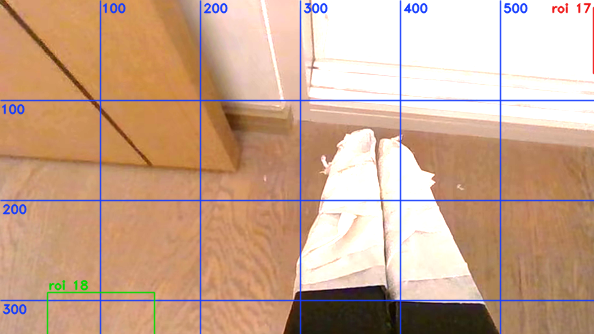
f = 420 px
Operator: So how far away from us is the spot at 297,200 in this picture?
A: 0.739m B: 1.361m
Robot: A
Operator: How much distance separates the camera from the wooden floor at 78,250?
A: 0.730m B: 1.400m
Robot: A
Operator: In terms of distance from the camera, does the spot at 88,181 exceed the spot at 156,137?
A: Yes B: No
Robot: A
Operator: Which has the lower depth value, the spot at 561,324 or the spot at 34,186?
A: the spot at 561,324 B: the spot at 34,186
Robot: A
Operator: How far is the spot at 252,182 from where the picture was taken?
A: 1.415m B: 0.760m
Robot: B
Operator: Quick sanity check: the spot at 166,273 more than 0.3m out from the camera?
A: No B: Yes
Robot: B
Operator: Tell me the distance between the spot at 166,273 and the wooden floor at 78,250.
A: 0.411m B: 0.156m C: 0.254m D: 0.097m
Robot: B
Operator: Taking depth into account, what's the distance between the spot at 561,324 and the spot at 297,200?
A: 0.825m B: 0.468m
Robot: B
